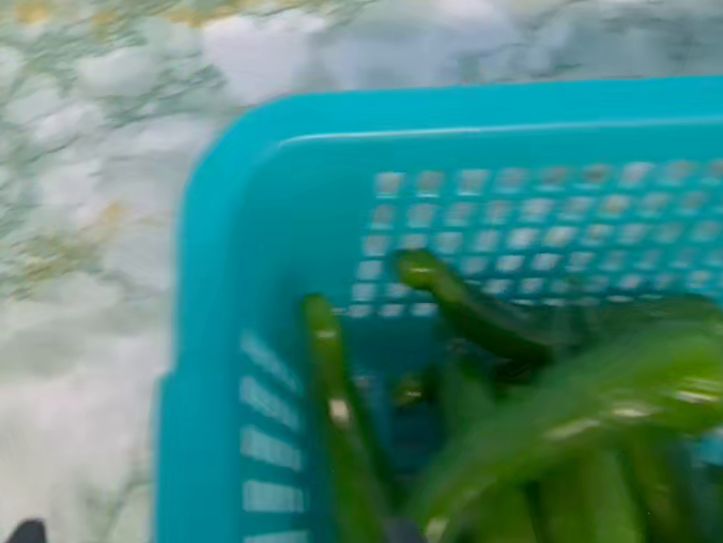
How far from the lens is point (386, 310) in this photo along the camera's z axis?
0.802ft

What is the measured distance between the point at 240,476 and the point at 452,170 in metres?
0.088

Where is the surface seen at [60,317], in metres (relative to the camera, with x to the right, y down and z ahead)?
(-0.110, 0.016, 0.253)

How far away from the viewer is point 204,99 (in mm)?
290

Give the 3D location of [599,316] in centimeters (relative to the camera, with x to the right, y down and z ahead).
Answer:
(7.2, 1.1, 26.0)

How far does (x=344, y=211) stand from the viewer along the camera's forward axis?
0.200 metres

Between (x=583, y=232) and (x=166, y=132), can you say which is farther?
(x=166, y=132)

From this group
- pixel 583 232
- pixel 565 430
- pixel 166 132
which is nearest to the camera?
pixel 565 430

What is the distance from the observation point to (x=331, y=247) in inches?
8.38

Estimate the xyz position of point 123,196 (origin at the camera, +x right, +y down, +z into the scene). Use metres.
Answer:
(-0.093, -0.027, 0.271)

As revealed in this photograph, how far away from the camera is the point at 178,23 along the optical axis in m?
0.299

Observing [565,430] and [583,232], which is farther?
[583,232]

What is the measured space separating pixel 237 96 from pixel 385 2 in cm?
8.0

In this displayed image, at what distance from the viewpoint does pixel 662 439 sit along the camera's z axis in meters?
0.192

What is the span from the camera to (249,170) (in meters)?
0.172

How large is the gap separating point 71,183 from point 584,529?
19.8 centimetres

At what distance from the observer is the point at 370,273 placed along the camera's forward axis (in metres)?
0.228

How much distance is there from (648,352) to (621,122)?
1.97 inches

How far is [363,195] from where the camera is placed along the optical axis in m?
0.197

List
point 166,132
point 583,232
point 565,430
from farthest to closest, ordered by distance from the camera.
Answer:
point 166,132, point 583,232, point 565,430

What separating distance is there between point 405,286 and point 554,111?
6.6 centimetres

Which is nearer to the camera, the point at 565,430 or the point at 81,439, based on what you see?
the point at 565,430

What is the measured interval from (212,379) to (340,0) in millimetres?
211
